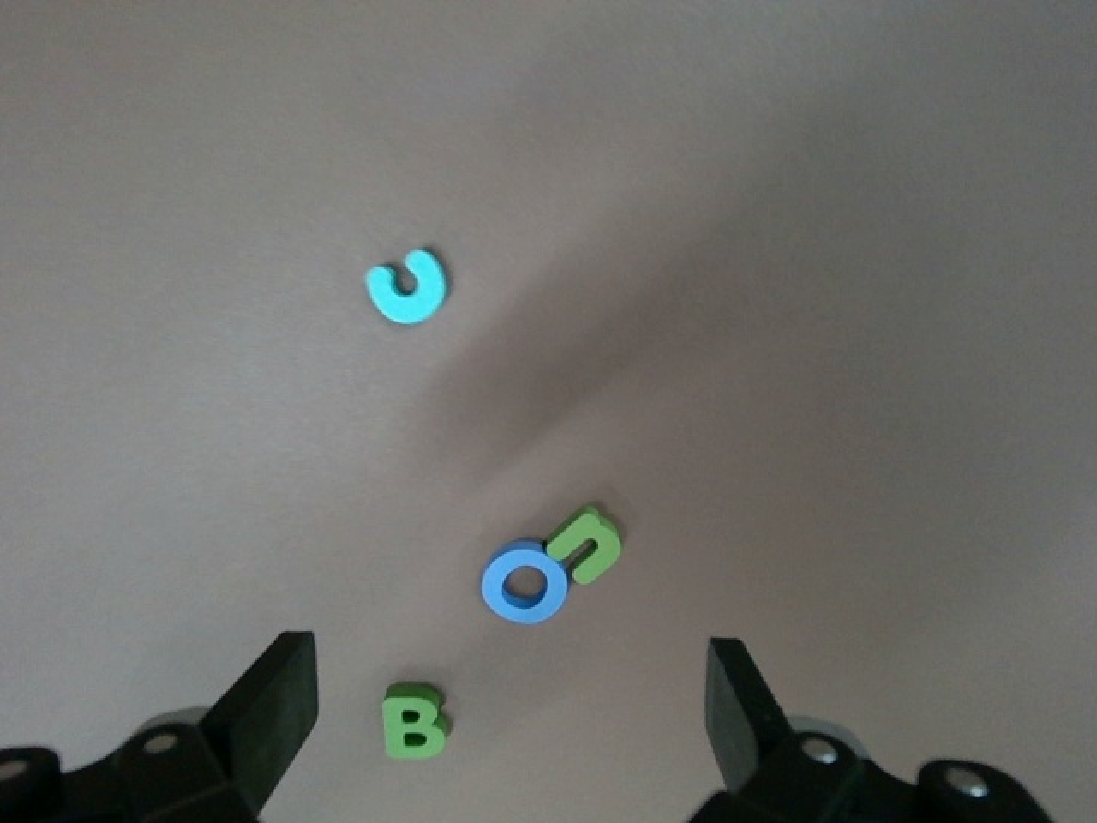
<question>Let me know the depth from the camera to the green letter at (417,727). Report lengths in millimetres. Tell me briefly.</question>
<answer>Roughly 275 mm.</answer>
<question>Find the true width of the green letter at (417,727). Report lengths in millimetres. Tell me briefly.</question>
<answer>Just about 27 mm.</answer>
